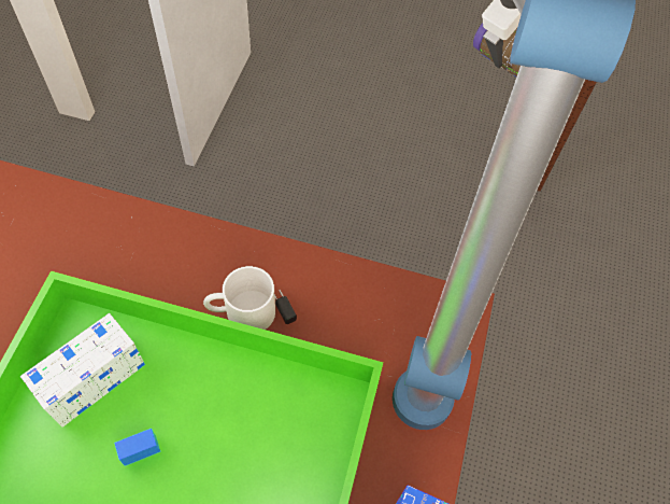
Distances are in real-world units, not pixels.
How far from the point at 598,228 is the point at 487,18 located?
1.464 meters

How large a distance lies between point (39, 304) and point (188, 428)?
1.093 ft

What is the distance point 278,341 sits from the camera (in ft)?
3.739

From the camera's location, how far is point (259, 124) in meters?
2.470

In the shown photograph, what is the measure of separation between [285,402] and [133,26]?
2063 mm

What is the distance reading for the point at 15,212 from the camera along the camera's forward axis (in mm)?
1330

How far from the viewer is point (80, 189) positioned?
4.480ft

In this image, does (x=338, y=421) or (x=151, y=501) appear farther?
(x=338, y=421)

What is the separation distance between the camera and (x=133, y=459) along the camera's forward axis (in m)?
1.079

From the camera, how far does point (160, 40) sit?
1.881 metres

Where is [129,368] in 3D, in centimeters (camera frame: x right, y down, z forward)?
(-34.9, 19.8, 114.6)

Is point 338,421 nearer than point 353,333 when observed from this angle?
Yes

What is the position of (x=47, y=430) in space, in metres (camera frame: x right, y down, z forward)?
(-0.476, 0.295, 1.112)

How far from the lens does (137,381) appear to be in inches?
45.74

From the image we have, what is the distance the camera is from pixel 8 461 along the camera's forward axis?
108.3 cm

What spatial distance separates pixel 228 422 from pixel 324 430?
0.160 meters

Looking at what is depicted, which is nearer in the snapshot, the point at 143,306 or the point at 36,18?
the point at 143,306
